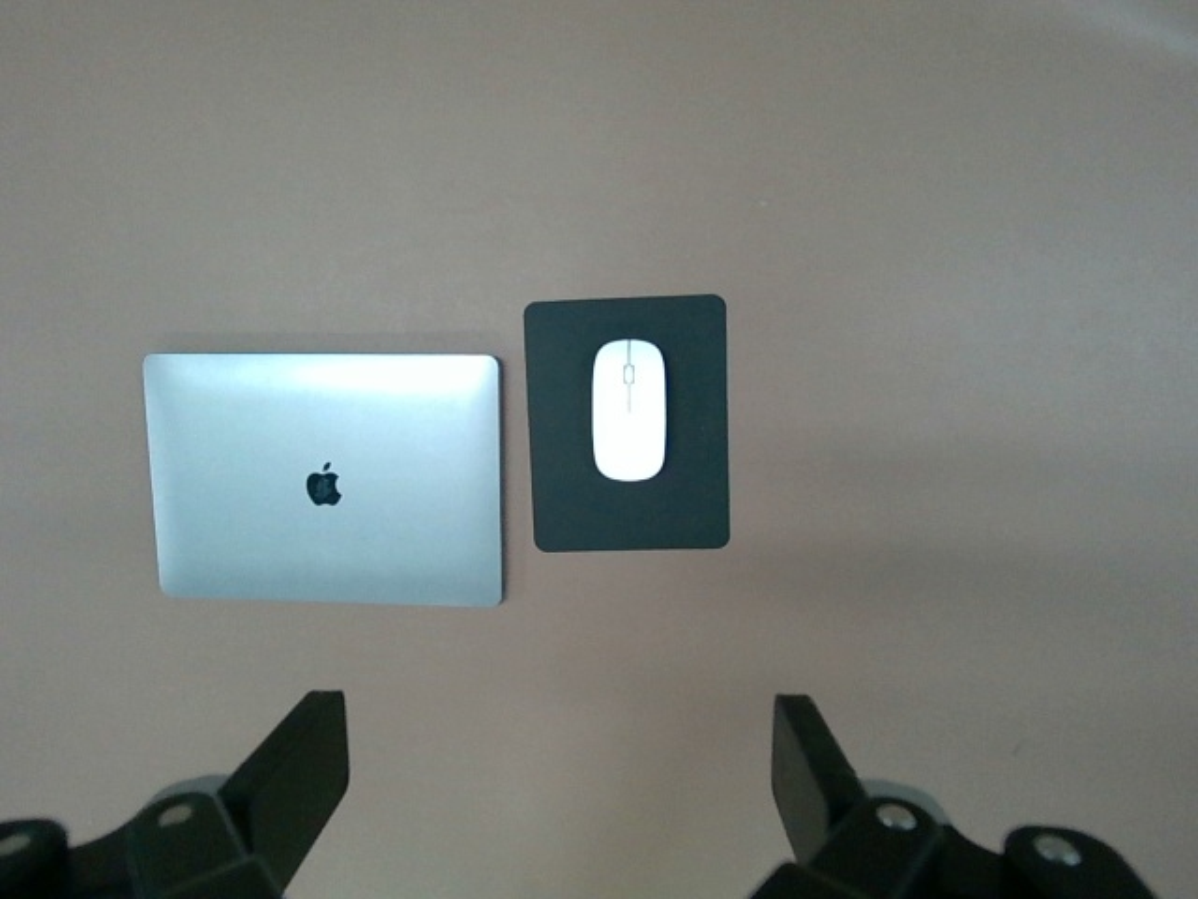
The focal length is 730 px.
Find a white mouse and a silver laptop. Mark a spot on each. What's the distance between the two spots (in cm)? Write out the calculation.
White mouse: at (629, 366), depth ≈ 57.8 cm
Silver laptop: at (334, 478), depth ≈ 61.1 cm
Offset in the image plane ≈ 26.4 cm
Depth offset = 61.1 − 57.8 = 3.3 cm
Distance = √(offset in the image plane² + depth offset²) = √(26.4² + 3.3²) = 26.6 cm
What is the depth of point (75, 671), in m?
0.655
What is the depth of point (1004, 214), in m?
0.566
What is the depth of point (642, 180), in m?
0.577
